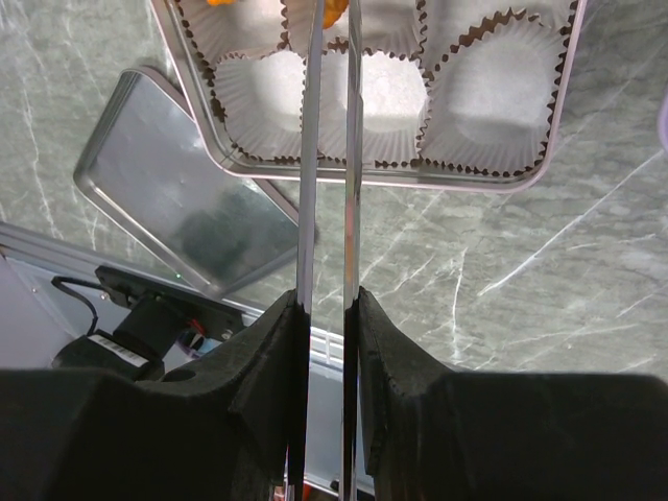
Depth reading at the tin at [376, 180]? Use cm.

21.6 cm

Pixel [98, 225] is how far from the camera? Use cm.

44.7 cm

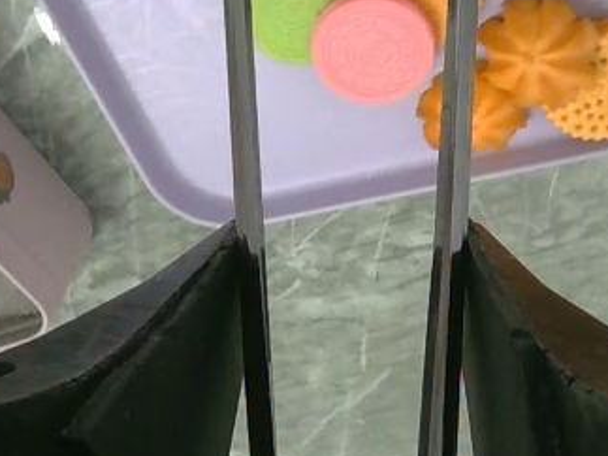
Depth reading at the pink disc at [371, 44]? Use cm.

25.6 cm

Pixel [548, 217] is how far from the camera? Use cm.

32.5 cm

